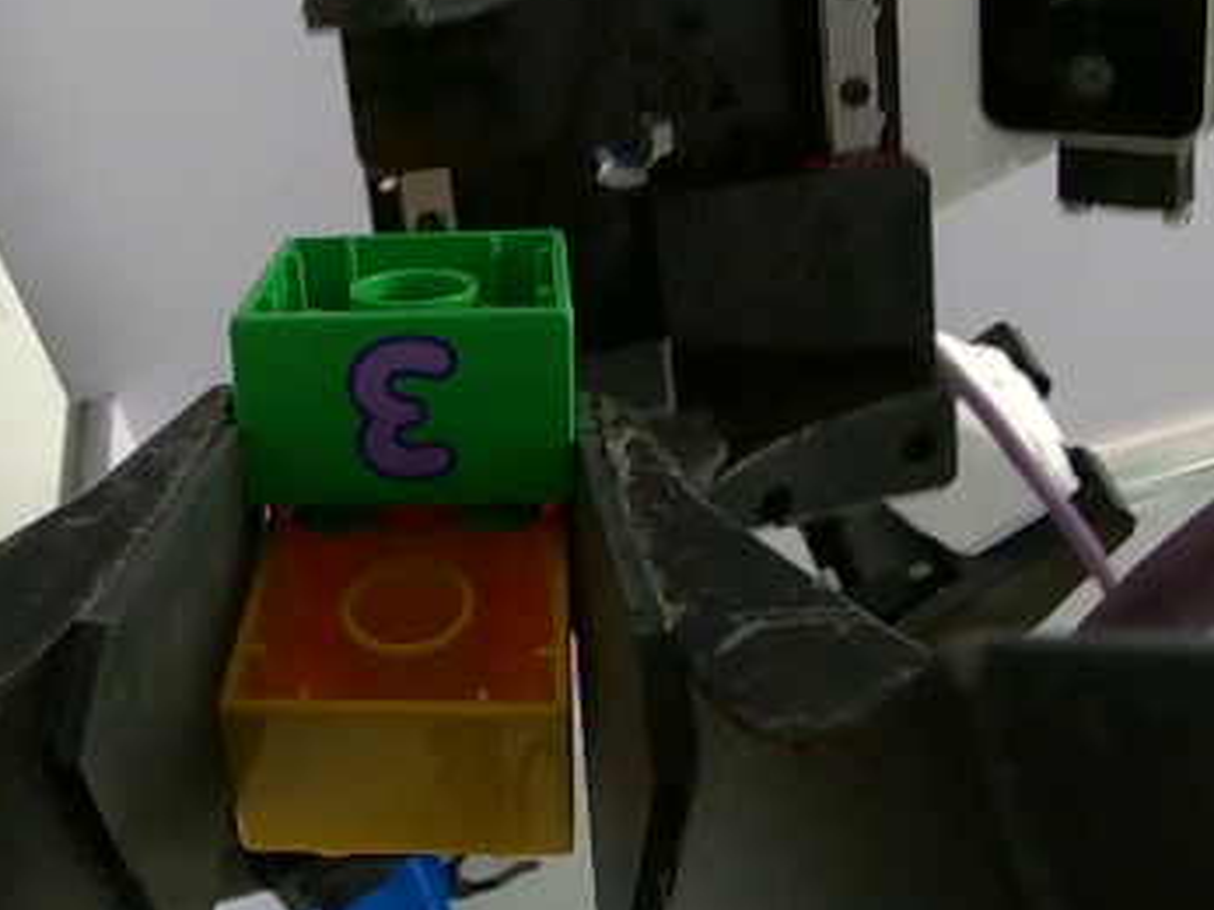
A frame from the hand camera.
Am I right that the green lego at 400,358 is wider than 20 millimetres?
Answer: Yep
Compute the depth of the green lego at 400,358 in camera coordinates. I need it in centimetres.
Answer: 12.5 centimetres
